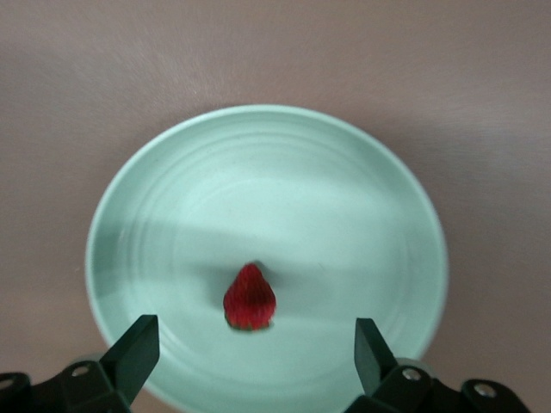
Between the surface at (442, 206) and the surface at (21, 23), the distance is 0.252 m.
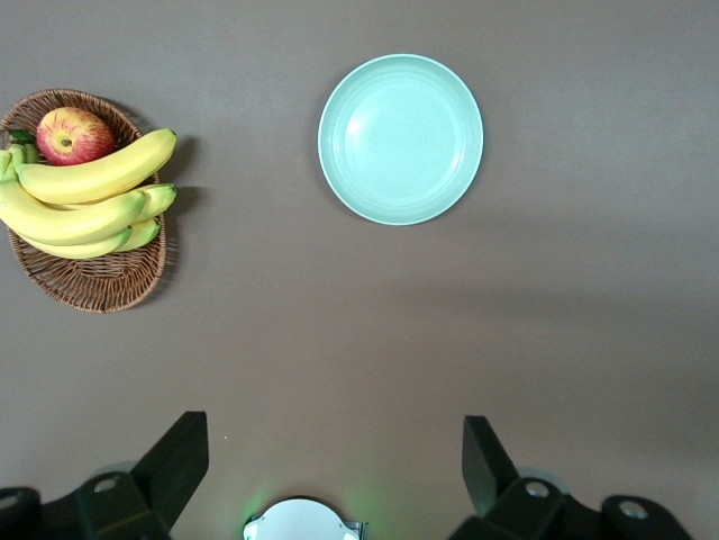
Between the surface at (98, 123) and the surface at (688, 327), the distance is 0.812 m.
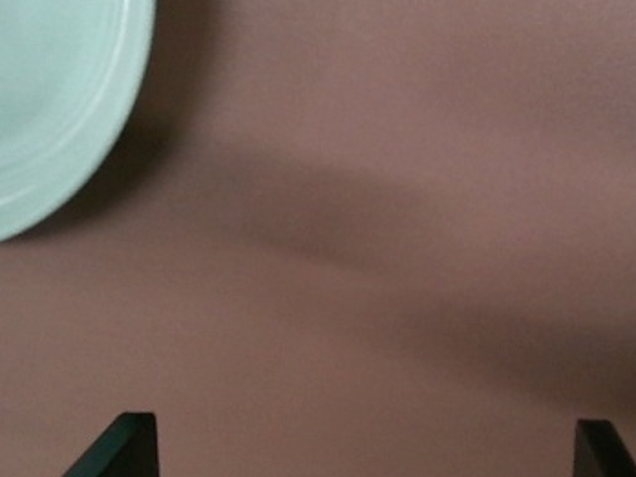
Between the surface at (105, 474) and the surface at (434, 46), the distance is 0.155 m.
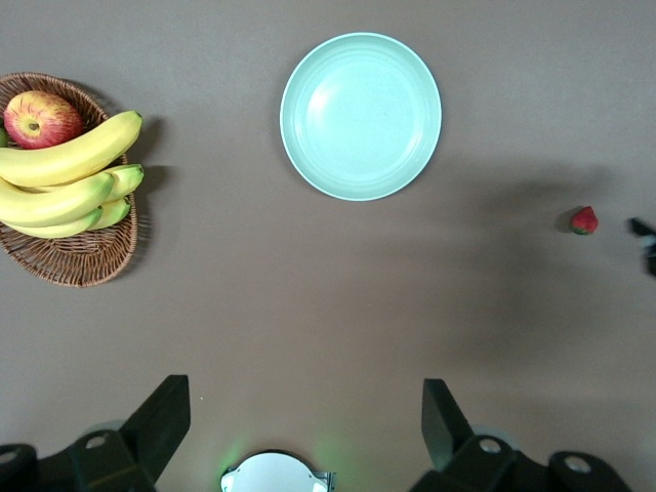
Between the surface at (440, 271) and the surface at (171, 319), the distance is 0.414 m.
